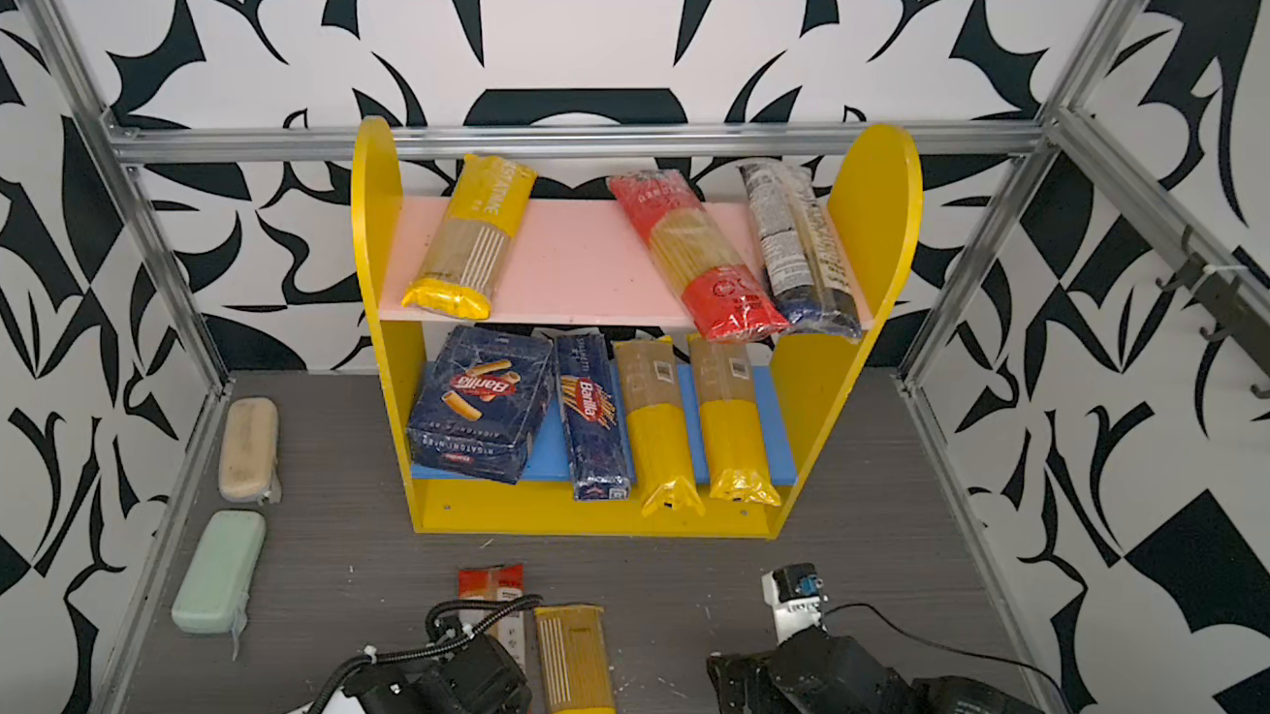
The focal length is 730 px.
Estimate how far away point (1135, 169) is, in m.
0.814
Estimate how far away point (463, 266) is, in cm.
71.3
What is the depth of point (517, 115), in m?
0.948
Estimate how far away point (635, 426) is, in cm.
95.4
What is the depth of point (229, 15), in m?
0.846
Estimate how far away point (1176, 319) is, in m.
0.782
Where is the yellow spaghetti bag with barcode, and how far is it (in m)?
(735, 424), 0.939 m
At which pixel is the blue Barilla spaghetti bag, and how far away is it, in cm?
(598, 439), 91.0 cm
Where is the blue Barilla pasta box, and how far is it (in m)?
(476, 402), 0.917 m
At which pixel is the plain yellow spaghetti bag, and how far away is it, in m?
(659, 419), 0.949 m
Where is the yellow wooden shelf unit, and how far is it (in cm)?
(584, 402), 94.5 cm
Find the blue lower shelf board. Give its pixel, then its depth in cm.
(777, 388), 99.8 cm
